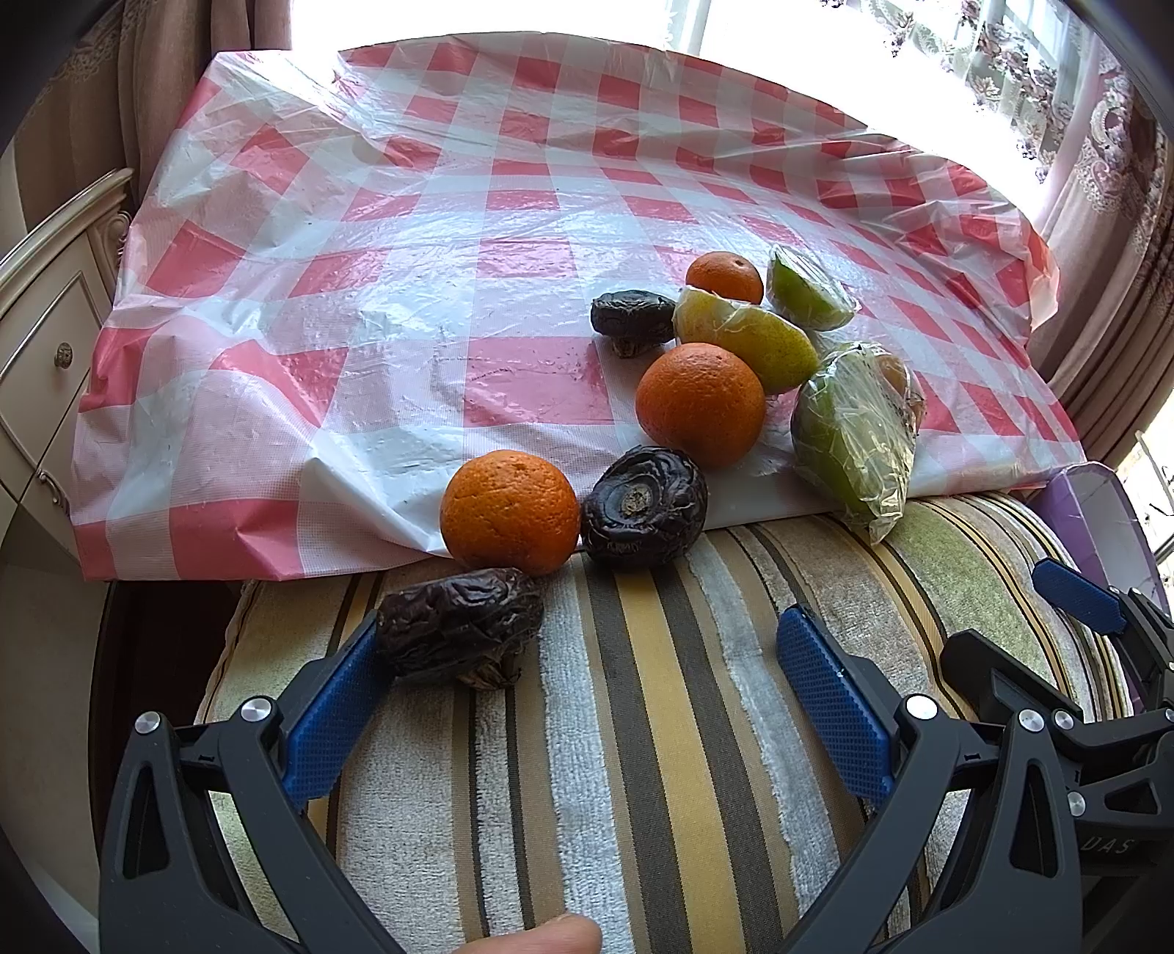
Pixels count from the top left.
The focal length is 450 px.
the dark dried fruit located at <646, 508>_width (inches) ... 1.4
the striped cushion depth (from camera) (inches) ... 3.1
